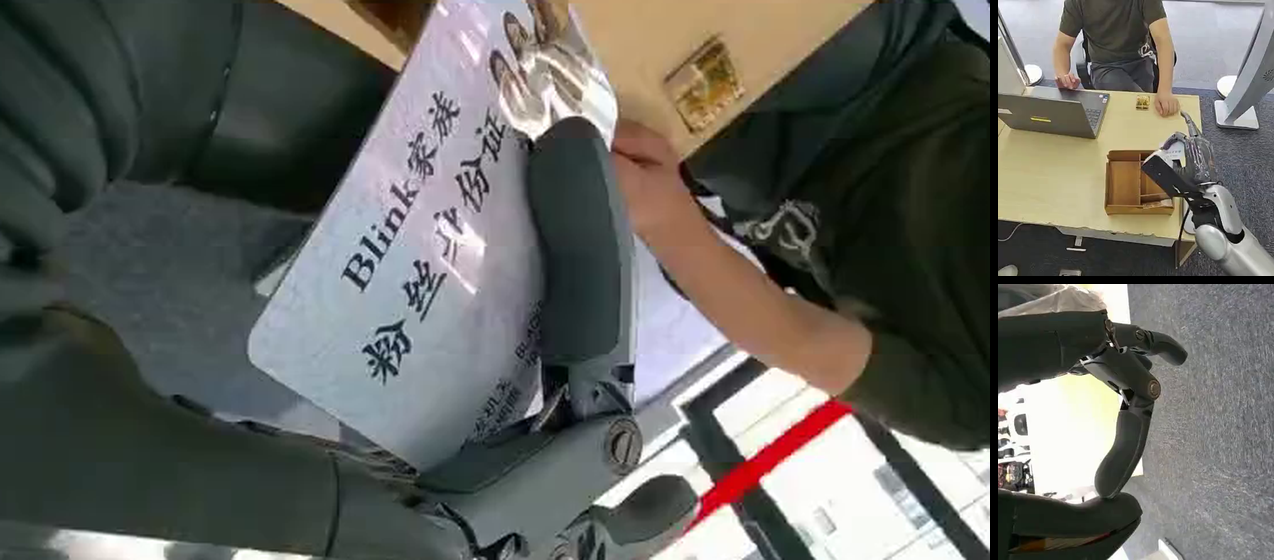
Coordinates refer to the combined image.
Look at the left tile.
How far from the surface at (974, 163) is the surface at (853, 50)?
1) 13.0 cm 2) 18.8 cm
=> 2) 18.8 cm
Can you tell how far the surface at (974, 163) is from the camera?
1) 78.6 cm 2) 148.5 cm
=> 1) 78.6 cm
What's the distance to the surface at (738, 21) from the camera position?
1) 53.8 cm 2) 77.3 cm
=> 1) 53.8 cm
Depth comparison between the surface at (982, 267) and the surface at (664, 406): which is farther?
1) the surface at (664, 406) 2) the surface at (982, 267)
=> 1) the surface at (664, 406)
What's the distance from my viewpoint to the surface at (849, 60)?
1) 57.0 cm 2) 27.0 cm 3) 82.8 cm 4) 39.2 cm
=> 3) 82.8 cm
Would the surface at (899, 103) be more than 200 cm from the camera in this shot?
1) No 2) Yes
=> 1) No
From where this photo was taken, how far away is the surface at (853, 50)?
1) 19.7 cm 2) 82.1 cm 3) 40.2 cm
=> 2) 82.1 cm
